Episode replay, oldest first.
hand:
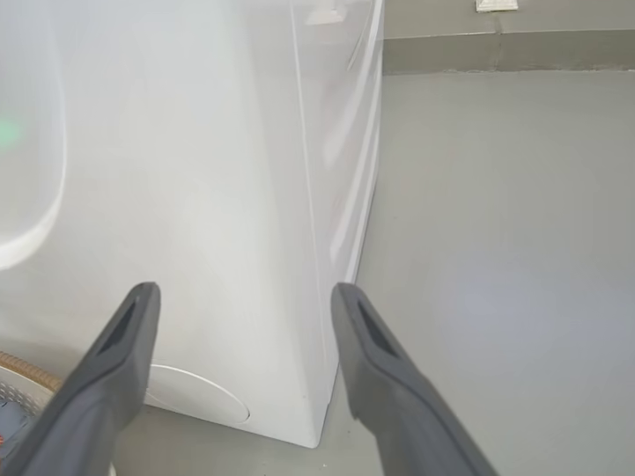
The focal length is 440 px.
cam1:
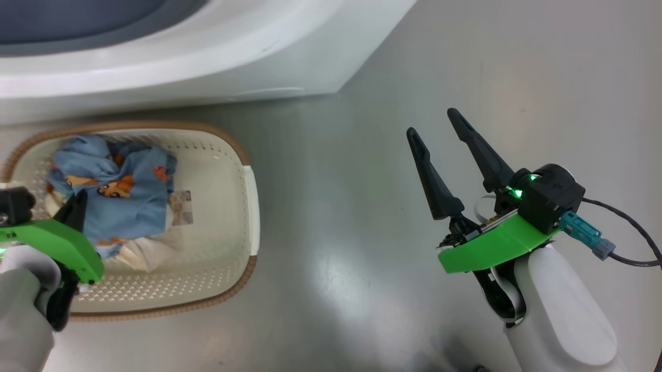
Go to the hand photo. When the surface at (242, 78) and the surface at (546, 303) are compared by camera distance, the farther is the surface at (546, 303).
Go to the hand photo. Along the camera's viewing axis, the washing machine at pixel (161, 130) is 15.4 centimetres out.
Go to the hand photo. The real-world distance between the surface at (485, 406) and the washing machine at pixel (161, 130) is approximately 37.5 centimetres.
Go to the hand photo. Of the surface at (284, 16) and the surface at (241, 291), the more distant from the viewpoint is the surface at (241, 291).
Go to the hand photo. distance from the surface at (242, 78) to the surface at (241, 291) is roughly 11.6 centimetres
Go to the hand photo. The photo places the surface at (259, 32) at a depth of 13.7 centimetres.
